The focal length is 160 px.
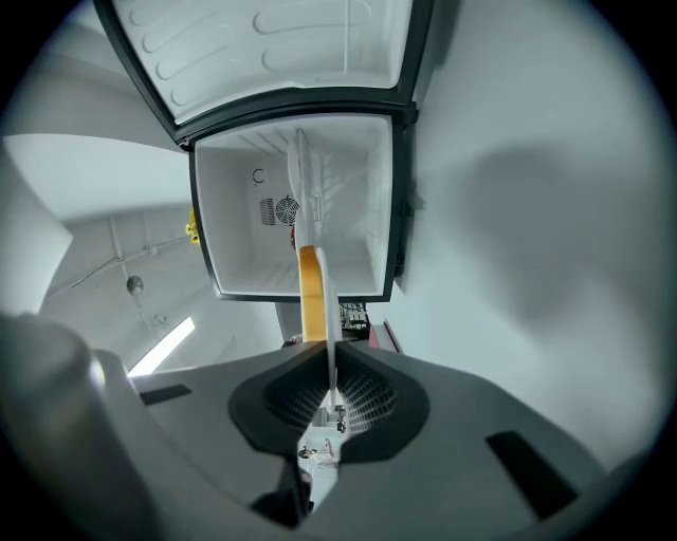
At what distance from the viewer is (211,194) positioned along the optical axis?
1.016 ft

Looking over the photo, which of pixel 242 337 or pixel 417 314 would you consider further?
pixel 242 337

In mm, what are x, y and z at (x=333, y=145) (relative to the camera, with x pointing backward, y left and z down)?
(-360, 8, -318)

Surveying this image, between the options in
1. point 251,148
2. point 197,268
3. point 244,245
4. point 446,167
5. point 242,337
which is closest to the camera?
point 446,167

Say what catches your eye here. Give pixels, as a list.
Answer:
- plate [330, 300]

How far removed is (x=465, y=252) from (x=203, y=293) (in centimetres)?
343.9

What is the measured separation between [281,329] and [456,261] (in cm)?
352.8

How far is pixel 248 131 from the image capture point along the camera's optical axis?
240 millimetres

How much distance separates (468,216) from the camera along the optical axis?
15.8 cm

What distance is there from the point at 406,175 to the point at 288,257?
0.440 metres

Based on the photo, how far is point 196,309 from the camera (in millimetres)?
2169

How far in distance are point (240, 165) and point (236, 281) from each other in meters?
0.355

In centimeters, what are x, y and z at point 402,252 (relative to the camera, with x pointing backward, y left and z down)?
(-37.2, -16.0, -3.5)

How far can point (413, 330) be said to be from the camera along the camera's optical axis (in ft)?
1.051

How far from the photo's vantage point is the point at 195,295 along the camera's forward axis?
2169 millimetres

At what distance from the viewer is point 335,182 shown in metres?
0.460

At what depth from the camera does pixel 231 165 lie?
0.361 m

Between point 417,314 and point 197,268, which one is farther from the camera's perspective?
point 197,268
